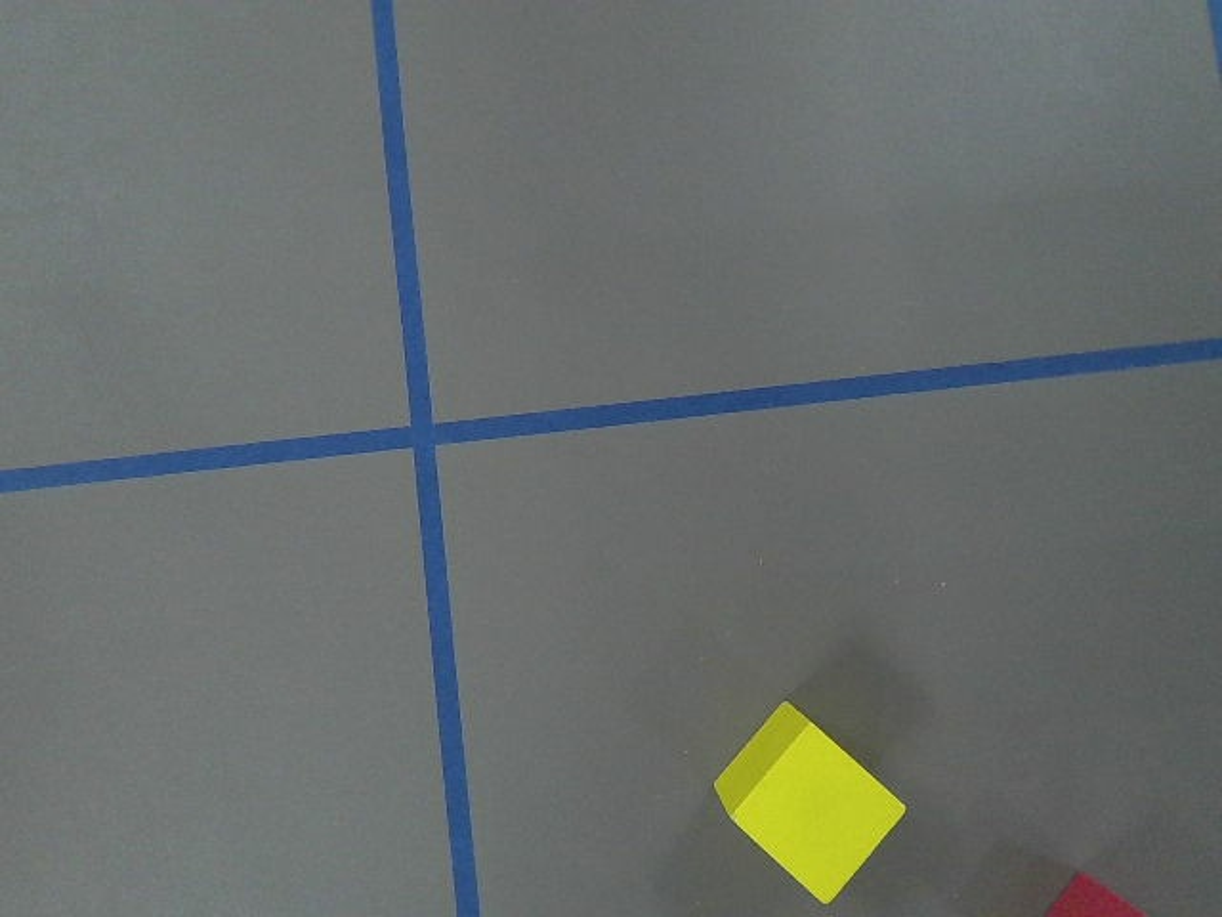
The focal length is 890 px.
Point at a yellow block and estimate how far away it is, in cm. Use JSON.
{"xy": [804, 801], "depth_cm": 34.7}
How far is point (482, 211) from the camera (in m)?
0.415
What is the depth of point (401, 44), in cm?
42.1
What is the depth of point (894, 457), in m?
0.409
